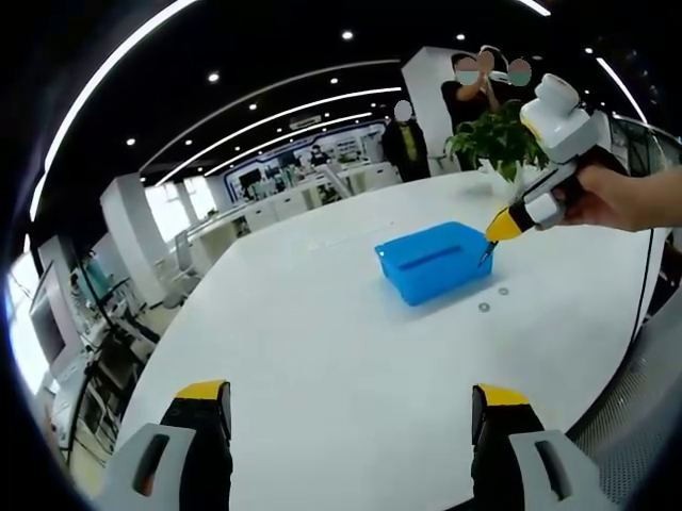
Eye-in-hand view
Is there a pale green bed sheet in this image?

nope

